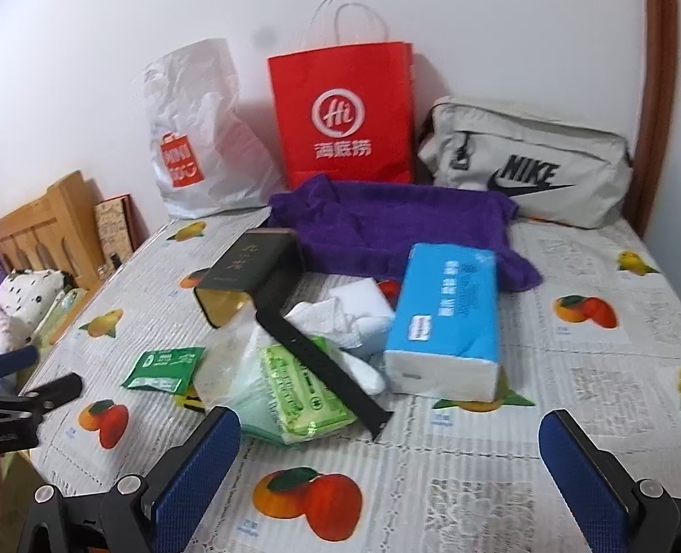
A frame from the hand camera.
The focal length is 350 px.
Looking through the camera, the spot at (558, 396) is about 25.0 centimetres away.
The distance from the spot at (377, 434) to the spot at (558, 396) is 16.2 centimetres.
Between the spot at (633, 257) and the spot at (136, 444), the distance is 68.3 centimetres.
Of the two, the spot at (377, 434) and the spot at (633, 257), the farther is the spot at (633, 257).
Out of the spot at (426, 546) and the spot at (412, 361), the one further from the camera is the spot at (412, 361).
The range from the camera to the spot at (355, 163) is 59.5 centimetres.
